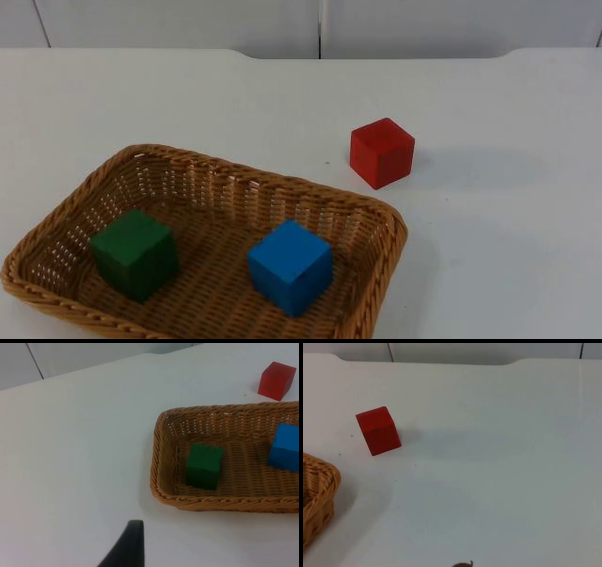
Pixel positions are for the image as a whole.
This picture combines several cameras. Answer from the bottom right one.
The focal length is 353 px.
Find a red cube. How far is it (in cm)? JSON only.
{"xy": [377, 430], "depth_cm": 53.2}
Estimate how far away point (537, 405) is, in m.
0.63
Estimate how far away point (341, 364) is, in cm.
74.5
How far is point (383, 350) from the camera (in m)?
0.76
